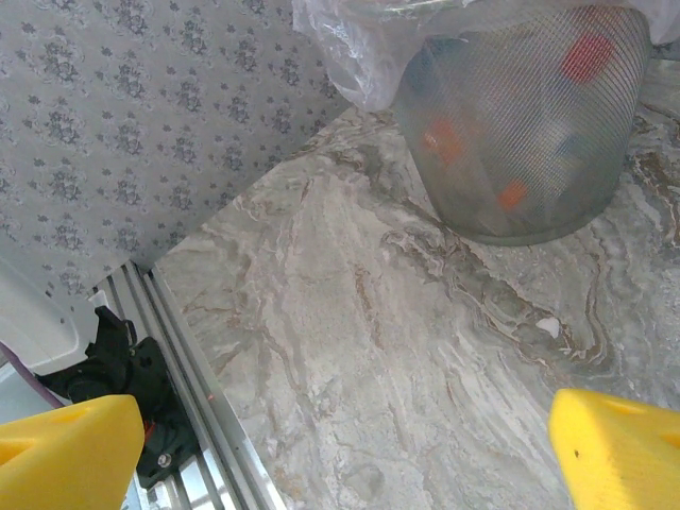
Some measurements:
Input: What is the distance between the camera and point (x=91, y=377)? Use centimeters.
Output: around 39.8 cm
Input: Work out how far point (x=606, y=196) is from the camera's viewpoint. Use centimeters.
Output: around 42.7 cm
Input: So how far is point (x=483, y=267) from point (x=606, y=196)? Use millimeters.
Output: around 143 mm
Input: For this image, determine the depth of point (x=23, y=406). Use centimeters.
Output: around 58.9 cm
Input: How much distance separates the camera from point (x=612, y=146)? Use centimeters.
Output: around 37.0 cm
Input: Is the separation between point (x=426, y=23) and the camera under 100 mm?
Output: no
